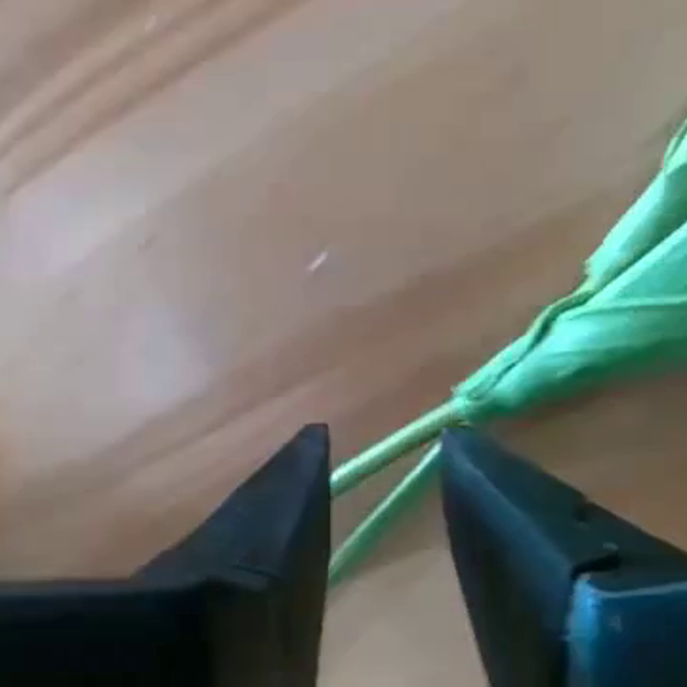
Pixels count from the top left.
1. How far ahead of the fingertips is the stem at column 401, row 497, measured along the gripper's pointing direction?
1.5 centimetres
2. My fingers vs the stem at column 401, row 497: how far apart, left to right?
0.2 centimetres to the right
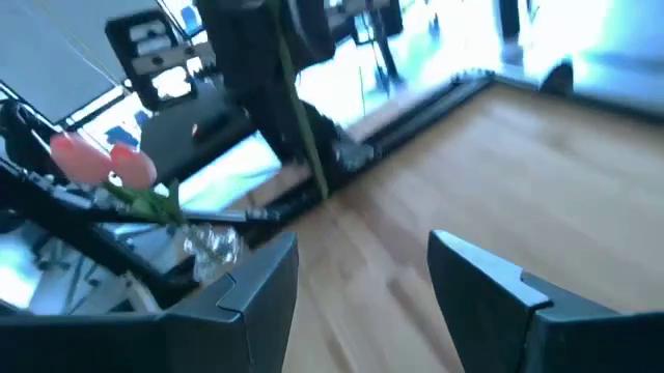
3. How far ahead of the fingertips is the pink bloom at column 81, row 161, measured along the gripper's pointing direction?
15.8 centimetres
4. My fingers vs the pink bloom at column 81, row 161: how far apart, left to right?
21.5 centimetres to the left
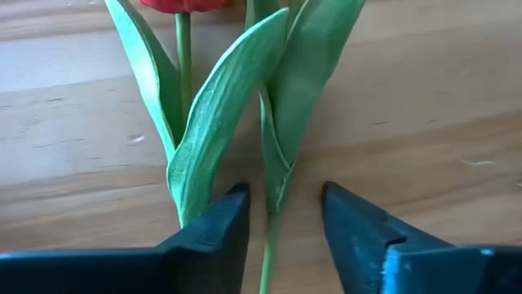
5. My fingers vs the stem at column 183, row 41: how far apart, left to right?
3.8 centimetres to the left
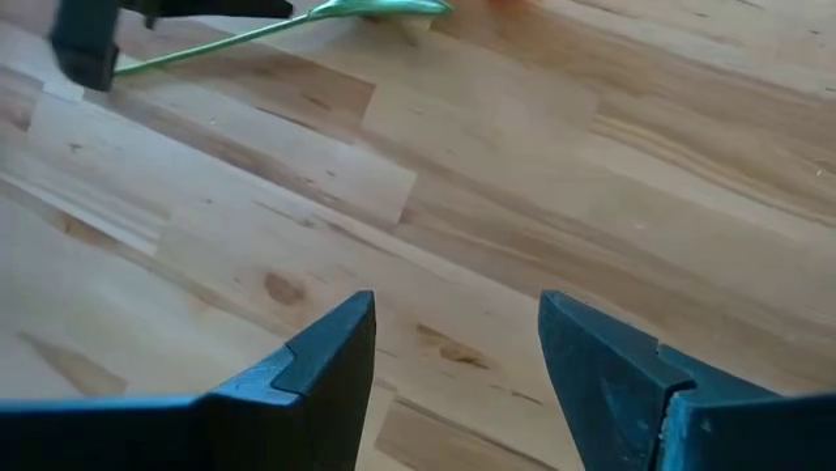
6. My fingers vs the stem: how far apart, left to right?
19.6 centimetres to the left
